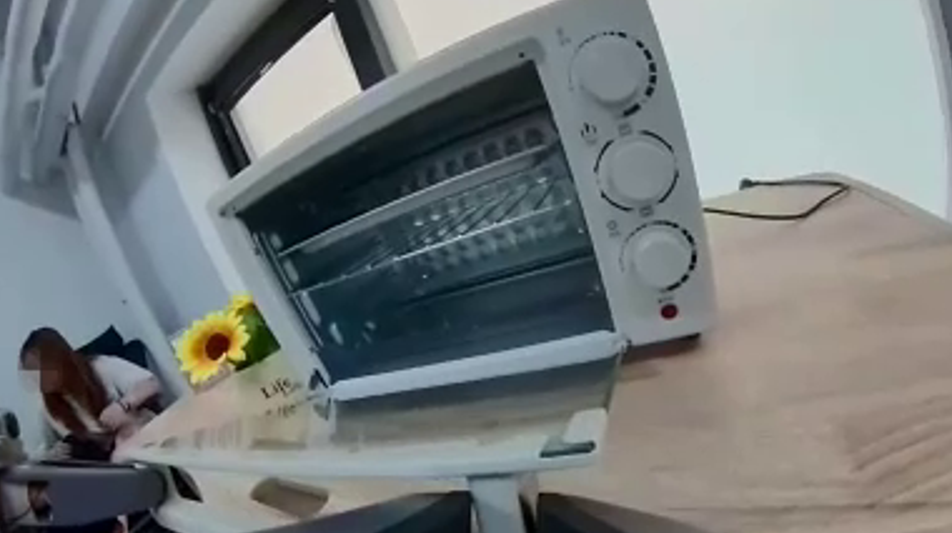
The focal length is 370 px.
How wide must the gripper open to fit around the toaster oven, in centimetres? 25.1
